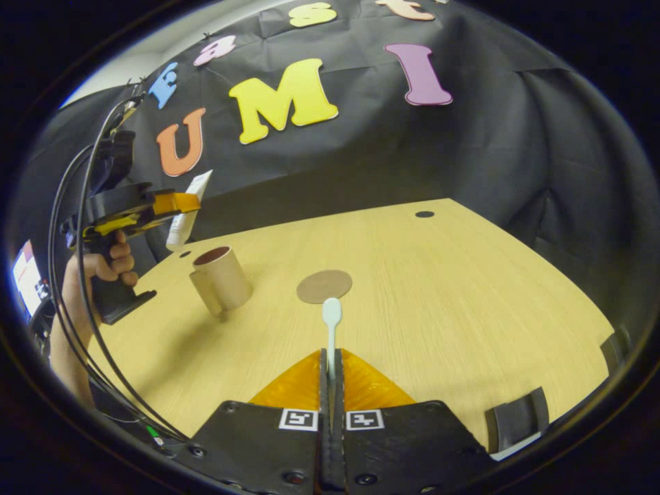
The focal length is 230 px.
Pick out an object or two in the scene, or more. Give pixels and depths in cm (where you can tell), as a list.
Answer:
- round brown coaster (324,286): 33.9 cm
- toothpaste tube (181,229)
- tan cup (220,279): 30.7 cm
- pale toothbrush (331,322)
- desktop (443,309): 22.6 cm

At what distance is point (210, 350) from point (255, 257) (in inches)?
12.68

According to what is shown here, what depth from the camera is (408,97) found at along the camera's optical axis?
1.510 feet

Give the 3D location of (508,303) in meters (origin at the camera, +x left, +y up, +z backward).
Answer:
(-0.217, -0.075, -0.193)

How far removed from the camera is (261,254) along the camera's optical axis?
0.535m

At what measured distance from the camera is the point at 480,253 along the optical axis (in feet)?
1.015

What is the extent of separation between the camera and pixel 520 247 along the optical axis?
0.927 ft

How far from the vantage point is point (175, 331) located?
28.9cm

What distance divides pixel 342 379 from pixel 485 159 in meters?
0.729

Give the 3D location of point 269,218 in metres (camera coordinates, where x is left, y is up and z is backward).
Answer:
(0.220, 0.122, -0.778)

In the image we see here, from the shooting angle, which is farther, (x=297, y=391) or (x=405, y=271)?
(x=405, y=271)

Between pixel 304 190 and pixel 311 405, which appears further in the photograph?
pixel 304 190

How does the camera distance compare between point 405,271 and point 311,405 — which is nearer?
point 311,405

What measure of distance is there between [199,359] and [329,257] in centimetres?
31.3

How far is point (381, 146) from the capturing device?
577mm

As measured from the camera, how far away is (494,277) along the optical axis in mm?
245

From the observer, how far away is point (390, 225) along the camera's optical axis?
52.3 cm

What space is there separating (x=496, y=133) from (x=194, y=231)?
1238 millimetres
